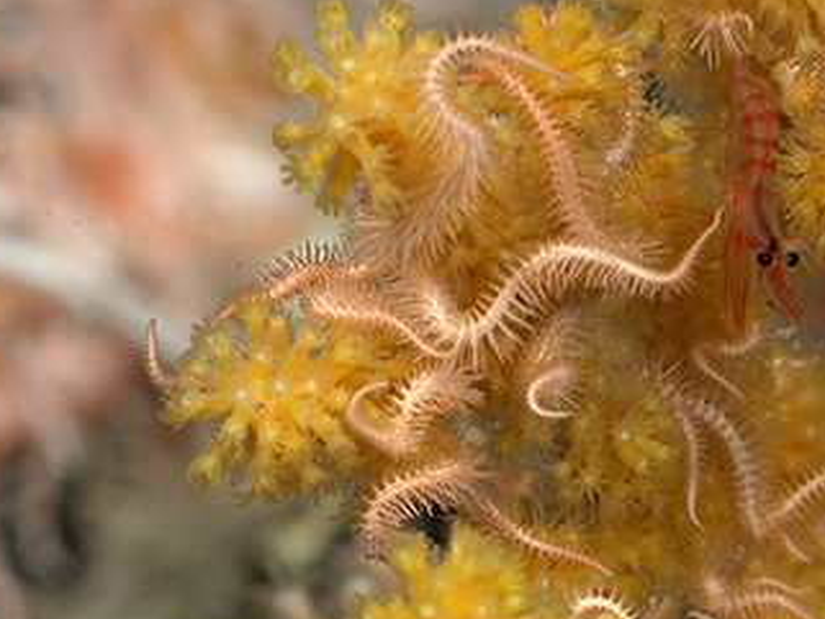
[INFO] the shrimp @ (756, 204) length estimate: 3 centimeters.
[INFO] the shrimp @ (756, 204) camera range: 14 centimeters.
